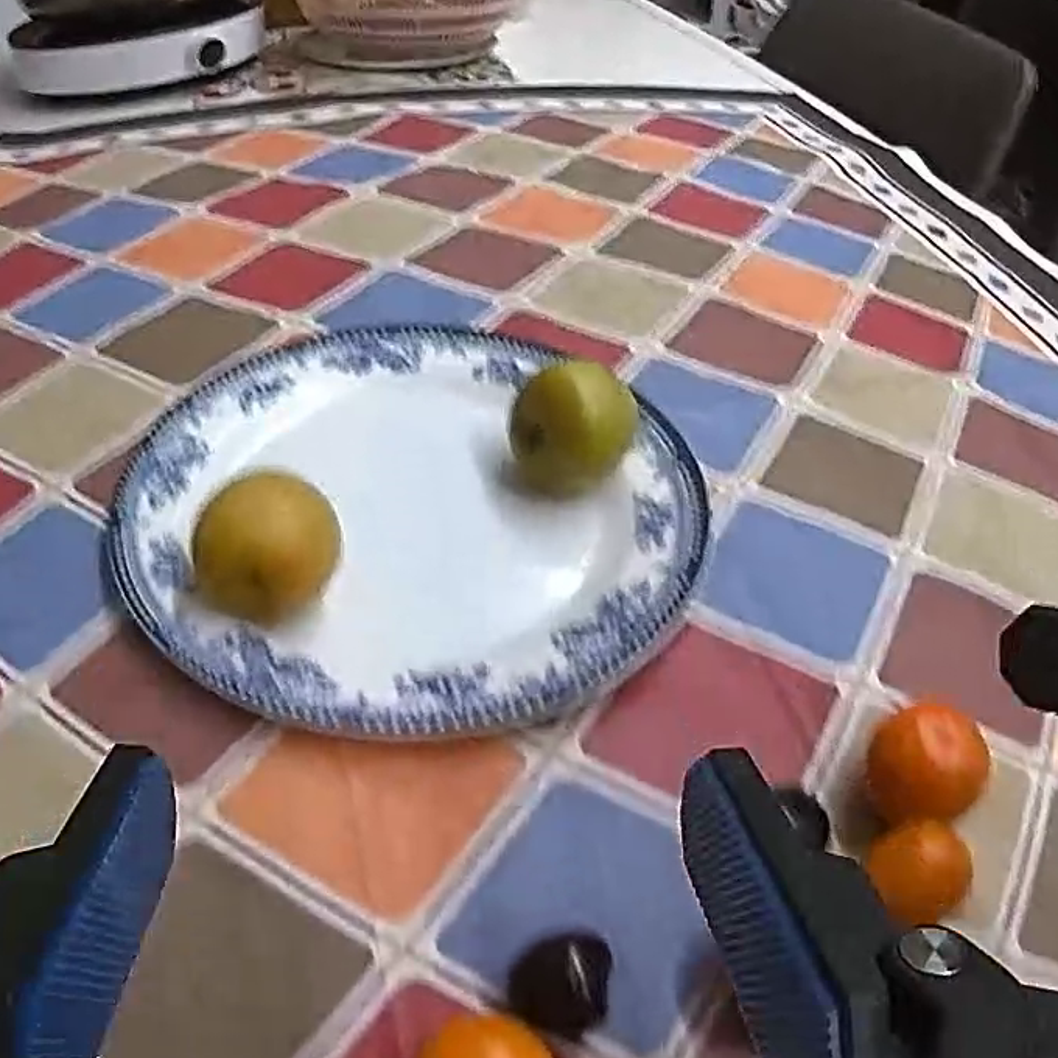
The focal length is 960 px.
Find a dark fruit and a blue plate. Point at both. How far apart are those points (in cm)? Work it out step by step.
Dark fruit: pixel (560, 976), depth: about 20.9 cm
Blue plate: pixel (409, 693), depth: about 28.6 cm
Gap in the image plane: about 6.7 cm
Depth gap = 28.6 - 20.9 = 7.7 cm
Total distance = sqrt(gap in the image plane^2 + depth gap^2) = sqrt(6.7^2 + 7.7^2) = 10.2 cm
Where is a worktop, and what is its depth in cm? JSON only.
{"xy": [845, 428], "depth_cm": 40.9}
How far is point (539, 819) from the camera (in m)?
0.27
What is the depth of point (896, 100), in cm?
77.2
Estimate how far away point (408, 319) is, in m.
0.47
